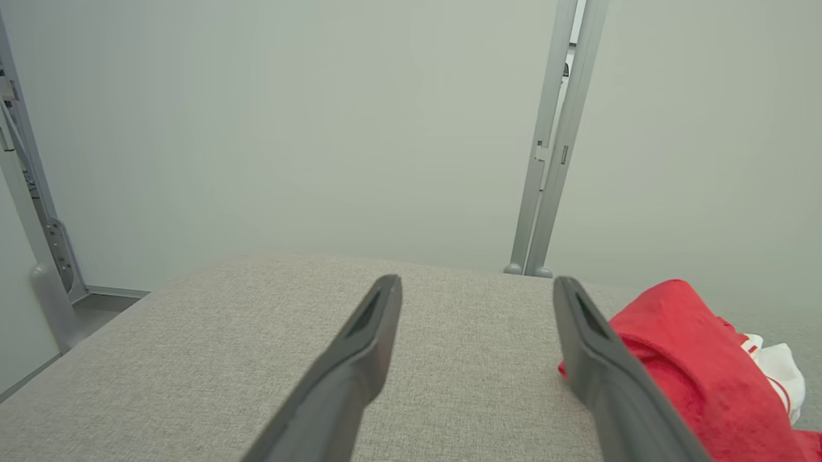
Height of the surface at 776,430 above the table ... 5.8 centimetres
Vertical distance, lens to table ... 22.6 centimetres
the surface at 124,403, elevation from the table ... 0.0 centimetres
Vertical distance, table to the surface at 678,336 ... 8.4 centimetres
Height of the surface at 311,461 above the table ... 16.8 centimetres
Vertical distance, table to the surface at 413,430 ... 0.0 centimetres
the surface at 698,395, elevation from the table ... 6.7 centimetres
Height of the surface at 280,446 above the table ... 17.1 centimetres
